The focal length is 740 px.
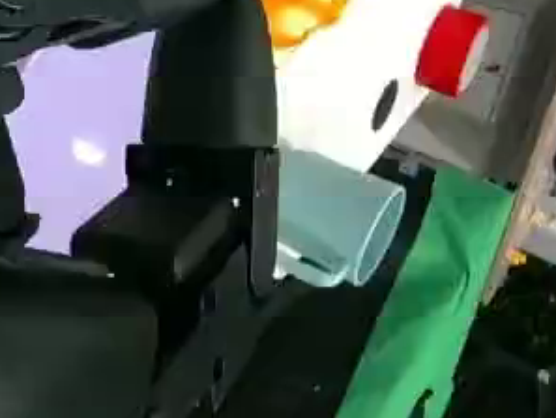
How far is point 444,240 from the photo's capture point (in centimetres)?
122.0

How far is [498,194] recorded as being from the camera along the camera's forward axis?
1.306 m

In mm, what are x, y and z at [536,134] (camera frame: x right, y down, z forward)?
(773, -233, 2344)

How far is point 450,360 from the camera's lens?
53.07 inches

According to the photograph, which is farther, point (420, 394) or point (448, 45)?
point (420, 394)

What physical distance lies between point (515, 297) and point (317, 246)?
12.451 feet

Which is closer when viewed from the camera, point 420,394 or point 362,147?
point 362,147

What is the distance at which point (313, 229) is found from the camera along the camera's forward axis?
1.700ft

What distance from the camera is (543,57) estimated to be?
2218 millimetres

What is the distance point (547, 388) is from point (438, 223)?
1196mm

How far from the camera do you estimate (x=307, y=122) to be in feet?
1.958

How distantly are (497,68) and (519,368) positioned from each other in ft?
2.869

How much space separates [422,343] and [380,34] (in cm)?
55.6

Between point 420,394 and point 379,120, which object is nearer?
point 379,120

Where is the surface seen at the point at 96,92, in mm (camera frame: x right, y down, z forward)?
(-83, -53, 328)

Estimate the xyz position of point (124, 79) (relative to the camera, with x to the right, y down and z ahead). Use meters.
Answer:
(-0.073, -0.062, 0.343)

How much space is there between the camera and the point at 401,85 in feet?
2.645

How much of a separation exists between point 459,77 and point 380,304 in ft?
1.316

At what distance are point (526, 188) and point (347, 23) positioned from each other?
183.2cm

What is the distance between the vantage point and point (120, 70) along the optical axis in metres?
0.337

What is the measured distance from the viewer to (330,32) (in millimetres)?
561
